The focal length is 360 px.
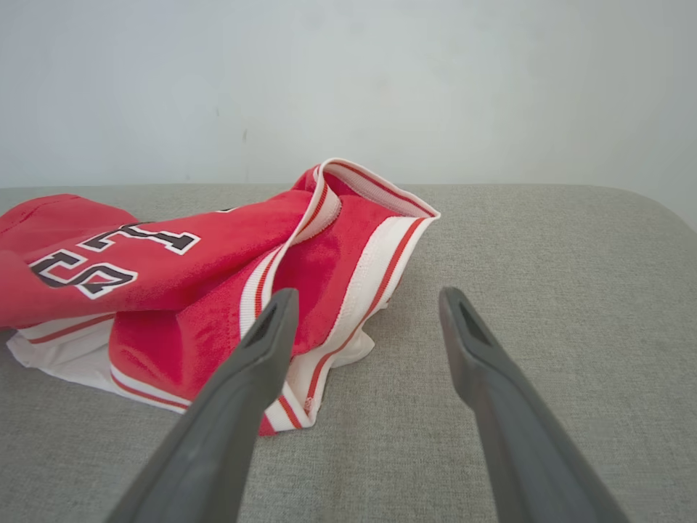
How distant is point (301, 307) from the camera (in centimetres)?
17.1

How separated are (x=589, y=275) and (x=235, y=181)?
530 millimetres

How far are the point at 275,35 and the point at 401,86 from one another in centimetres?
17.6

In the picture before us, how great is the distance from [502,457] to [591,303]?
22.0 cm

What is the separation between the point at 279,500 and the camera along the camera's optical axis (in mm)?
163

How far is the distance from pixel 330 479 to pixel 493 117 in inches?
19.41

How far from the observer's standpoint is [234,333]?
0.538ft

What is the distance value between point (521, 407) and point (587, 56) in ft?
1.763

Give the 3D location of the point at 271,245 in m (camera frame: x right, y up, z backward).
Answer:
(-0.037, 0.008, -0.178)

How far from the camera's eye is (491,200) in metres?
0.358

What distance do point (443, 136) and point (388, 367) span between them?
0.413 m

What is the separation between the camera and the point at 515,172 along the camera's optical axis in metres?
0.534

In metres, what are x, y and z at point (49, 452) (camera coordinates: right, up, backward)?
(-0.151, -0.096, -0.186)

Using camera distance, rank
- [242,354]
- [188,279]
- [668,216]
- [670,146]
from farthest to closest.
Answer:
[670,146] > [668,216] > [188,279] > [242,354]

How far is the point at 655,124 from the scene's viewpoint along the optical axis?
0.462 metres

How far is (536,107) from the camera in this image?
0.473 m

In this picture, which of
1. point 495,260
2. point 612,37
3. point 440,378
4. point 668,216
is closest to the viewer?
point 440,378

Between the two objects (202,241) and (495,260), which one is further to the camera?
(495,260)

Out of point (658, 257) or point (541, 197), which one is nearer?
point (658, 257)

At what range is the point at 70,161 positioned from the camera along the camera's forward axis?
0.623m

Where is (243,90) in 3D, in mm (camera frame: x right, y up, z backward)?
(-147, 242, -516)

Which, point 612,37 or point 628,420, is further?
point 612,37

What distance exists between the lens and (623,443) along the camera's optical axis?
16.6cm
